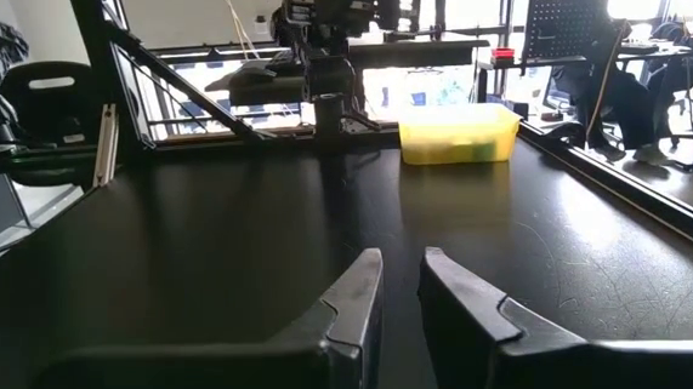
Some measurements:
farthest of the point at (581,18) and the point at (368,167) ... The point at (581,18).
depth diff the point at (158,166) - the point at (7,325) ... 14.6 in.
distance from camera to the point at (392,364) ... 11.0 in.
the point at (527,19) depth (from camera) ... 83.1 in.
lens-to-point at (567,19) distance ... 83.7 in.
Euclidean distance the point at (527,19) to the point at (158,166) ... 83.8 in.
